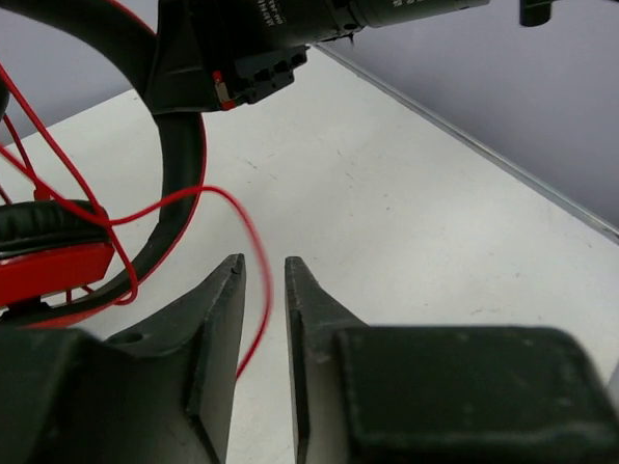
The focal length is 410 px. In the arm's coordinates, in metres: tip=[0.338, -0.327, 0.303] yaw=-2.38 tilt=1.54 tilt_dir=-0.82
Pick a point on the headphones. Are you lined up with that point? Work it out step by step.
Headphones: pixel (22, 251)
Spot straight below the gripper: (238, 424)
Error right in the image ~ -0.096 m
Error up in the image ~ 0.010 m
Image right, in the arm's axes = (cos(yaw), sin(yaw)) = (cos(-2.38), sin(-2.38)) = (-0.724, -0.690)
Image up, in the arm's axes = (-sin(yaw), cos(yaw)) = (0.690, -0.724)
Move = error right * image right + error up * image up = -0.096 * (-0.724, -0.690) + 0.010 * (0.690, -0.724) = (0.076, 0.059) m
Target = tip + move = (0.338, -0.327) + (0.076, 0.059) = (0.414, -0.268) m
Length of the move = sqrt(0.076**2 + 0.059**2) = 0.096 m
Lined up (within 0.02 m)? 0.096 >= 0.02, so no
